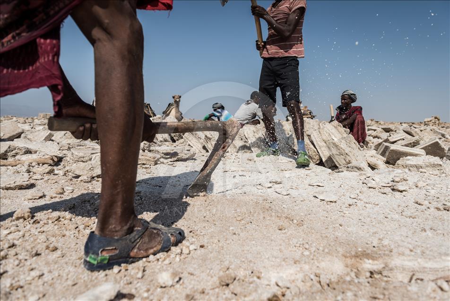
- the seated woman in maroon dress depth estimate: 162 inches
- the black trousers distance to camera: 106 inches
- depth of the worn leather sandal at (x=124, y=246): 38 inches
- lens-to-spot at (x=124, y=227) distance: 38 inches
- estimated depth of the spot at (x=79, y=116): 43 inches
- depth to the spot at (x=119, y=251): 37 inches
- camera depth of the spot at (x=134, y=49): 37 inches
